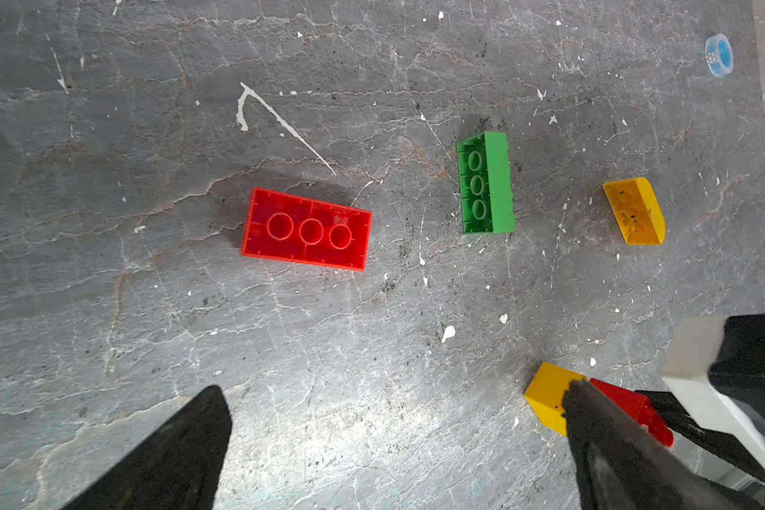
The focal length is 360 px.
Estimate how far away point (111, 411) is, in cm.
16.0
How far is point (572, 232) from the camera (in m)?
0.320
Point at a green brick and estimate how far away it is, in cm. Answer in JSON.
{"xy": [488, 208], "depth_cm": 24.3}
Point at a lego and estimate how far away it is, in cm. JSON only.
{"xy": [297, 230], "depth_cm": 18.6}
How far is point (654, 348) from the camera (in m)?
0.365
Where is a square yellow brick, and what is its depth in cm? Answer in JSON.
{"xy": [552, 380], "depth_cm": 26.8}
